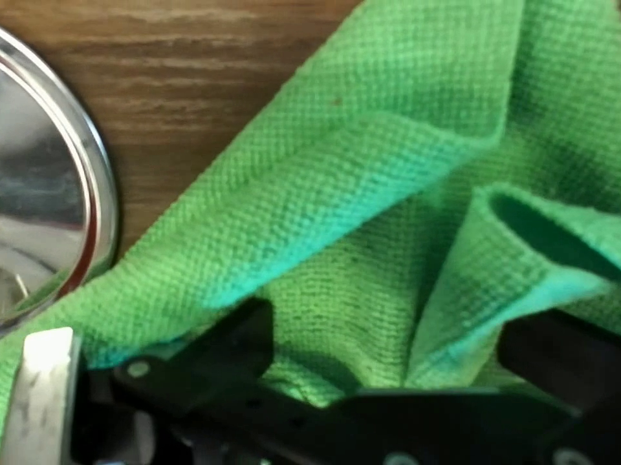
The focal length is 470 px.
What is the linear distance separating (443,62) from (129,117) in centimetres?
8.0

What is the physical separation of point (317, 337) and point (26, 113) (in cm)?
10.0

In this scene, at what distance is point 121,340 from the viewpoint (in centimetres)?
10.8

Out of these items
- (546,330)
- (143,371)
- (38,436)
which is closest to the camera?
(38,436)

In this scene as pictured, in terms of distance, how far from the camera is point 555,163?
0.122m

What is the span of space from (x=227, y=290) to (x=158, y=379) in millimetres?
24

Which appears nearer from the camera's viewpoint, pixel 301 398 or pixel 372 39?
pixel 301 398

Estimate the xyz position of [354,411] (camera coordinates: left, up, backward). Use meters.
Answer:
(-0.008, -0.031, -0.082)

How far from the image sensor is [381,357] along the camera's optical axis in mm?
138

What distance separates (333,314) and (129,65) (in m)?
0.087

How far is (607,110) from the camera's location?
0.113 m

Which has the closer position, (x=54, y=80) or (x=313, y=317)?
(x=54, y=80)

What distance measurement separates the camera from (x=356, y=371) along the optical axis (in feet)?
0.470

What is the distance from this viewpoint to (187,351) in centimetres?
10.8

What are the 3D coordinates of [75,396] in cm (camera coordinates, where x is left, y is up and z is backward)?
(4.5, -3.2, -8.9)

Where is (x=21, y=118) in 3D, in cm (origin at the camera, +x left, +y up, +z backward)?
(7.5, 3.0, -12.1)

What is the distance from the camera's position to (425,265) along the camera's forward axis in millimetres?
132

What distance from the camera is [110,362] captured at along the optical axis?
0.343 feet

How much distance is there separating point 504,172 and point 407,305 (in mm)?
44

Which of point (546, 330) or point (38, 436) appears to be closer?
point (38, 436)

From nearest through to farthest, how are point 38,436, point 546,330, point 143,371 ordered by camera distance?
point 38,436
point 143,371
point 546,330

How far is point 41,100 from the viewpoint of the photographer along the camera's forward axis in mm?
118

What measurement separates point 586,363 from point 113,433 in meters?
0.092
